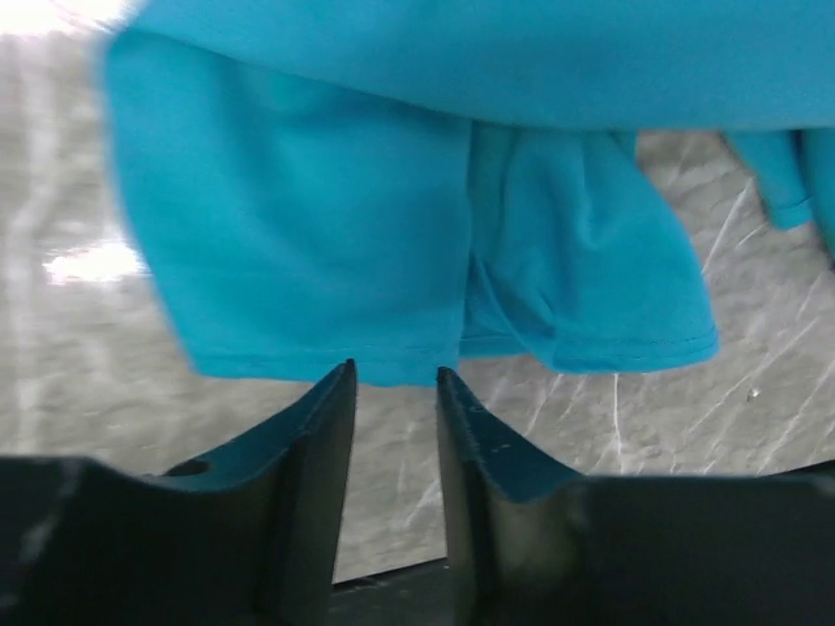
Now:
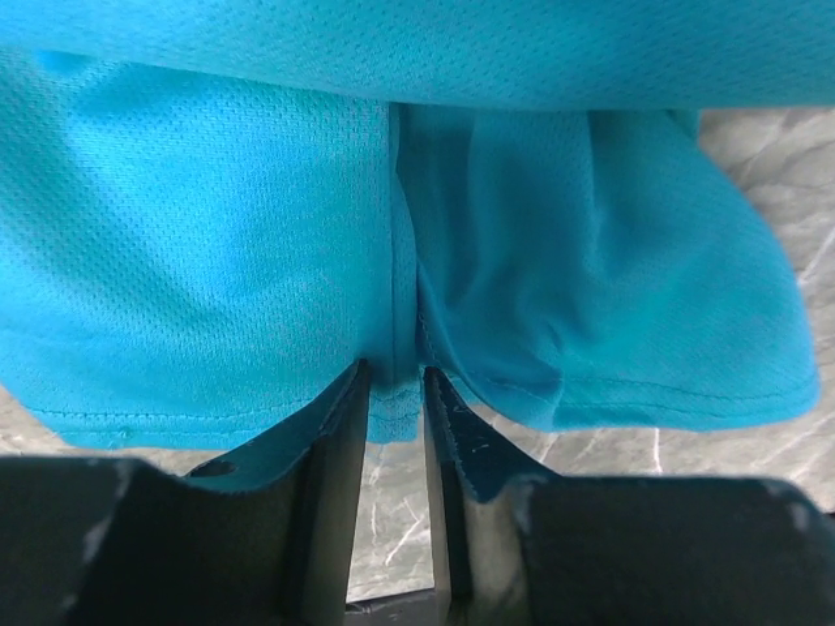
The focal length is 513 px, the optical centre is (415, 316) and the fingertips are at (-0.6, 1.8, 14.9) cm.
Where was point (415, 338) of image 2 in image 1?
[466, 290]
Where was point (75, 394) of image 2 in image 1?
[227, 327]
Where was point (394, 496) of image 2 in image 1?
[421, 453]
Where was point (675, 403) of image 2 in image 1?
[630, 351]
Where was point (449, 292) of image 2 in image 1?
[491, 260]
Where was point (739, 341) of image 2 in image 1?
[668, 300]
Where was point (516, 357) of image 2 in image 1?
[526, 316]
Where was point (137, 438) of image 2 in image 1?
[259, 370]
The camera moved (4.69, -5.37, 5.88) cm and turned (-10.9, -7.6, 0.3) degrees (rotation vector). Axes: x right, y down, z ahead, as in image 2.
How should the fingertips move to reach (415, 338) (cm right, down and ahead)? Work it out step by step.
In image 1: (466, 290)
Lens distortion: small
Without the rotation = (466, 290) rotated by (10.9, 7.6, -0.3) degrees = (538, 188)
Parallax in y = 188 − 338 = -150 px
Pixels from centre = 188 − 316 = -128 px
Depth = (focal length × move down − pixels from centre × move ahead) ÷ parallax = (513 × (-5.37) − (-128) × 5.88) ÷ (-150) = (-2754.81 − (-752.64)) ÷ (-150) = -2002.17 ÷ (-150) = 13.3 cm
Right of the camera = (x − centre x) × depth ÷ focal length = (415 − 415) × 13.3 ÷ 513 = 0.0 cm
Down from the camera = (y − centre y) × depth ÷ focal length = (338 − 316) × 13.3 ÷ 513 = 0.6 cm
From the fingertips = (right, down, depth) − fingertips = (0.0, 0.6, 13.3) − (-0.6, 1.8, 14.9) = (0.6, -1.2, -1.6) cm
Is that point where the fingertips would close? no
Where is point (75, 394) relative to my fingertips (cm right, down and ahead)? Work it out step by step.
In image 1: (227, 327)
Lens distortion: small
Without the rotation = (227, 327) rotated by (10.9, 7.6, -0.3) degrees = (299, 231)
Parallax in x = 299 − 75 = 224 px
Pixels from centre = 299 − 415 = -116 px
Depth = (focal length × move right − pixels from centre × move ahead) ÷ parallax = (513 × 4.69 − (-116) × 5.88) ÷ 224 = (2405.97 − (-682.08)) ÷ 224 = 3088.05 ÷ 224 = 13.8 cm
Right of the camera ≈ -9.3 cm
Down from the camera ≈ 2.1 cm
From the fingertips = (right, down, depth) − fingertips = (-9.3, 2.1, 13.8) − (-0.6, 1.8, 14.9) = (-8.7, 0.3, -1.1) cm
Is that point where the fingertips would close? no
